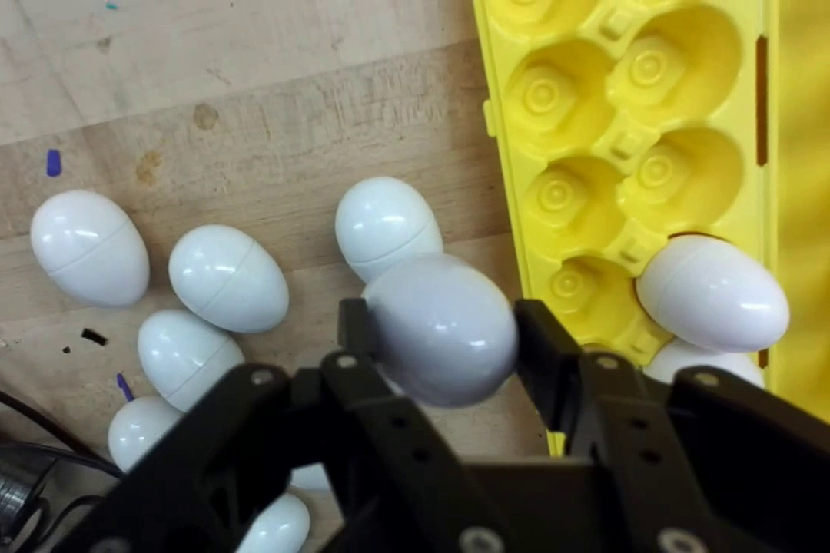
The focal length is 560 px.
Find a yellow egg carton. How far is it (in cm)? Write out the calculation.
Position in the image: (623, 102)
Edge pixels: (504, 185), (764, 170)
Size in pixels = √((764 − 504)² + (185 − 170)²) = 260 px
True size ≈ 10.9 cm
Distance from the camera = focal length × true size ÷ size in pixels = 560 × 10.9 ÷ 260 = 23.5 cm
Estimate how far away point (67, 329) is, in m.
0.321
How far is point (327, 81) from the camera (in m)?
0.262
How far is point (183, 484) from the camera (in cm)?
8.7
